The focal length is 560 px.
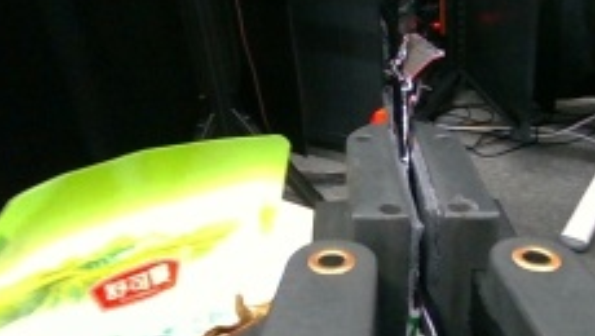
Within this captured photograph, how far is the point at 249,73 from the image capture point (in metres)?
1.62

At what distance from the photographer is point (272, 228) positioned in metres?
0.30

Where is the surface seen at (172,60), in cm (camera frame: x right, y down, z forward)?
(-33.2, -28.9, 152.8)

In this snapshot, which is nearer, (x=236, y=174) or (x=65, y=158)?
(x=236, y=174)

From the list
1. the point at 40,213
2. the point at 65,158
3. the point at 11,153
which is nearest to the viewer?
the point at 40,213

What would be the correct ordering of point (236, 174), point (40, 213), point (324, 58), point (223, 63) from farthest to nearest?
1. point (324, 58)
2. point (223, 63)
3. point (236, 174)
4. point (40, 213)

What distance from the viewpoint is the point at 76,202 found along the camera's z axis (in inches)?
9.70

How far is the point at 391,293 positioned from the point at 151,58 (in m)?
1.48

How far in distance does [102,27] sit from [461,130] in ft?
3.88

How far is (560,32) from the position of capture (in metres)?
1.83

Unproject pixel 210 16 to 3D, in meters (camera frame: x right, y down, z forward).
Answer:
(-0.216, -0.383, 1.421)

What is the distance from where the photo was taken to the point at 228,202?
0.29 metres

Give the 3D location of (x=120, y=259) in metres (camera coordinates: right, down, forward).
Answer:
(-0.080, 0.041, 0.269)

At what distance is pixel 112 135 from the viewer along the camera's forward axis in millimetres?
1437

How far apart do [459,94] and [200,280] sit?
6.334ft

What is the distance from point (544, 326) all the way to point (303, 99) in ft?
5.63

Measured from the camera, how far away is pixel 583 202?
145.0 cm

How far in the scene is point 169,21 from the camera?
149.1 cm

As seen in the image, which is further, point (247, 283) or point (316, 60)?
point (316, 60)

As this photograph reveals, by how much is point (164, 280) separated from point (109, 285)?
25mm

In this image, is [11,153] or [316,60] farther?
[316,60]

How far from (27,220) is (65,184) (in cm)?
1.9

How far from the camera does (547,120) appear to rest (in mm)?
1864
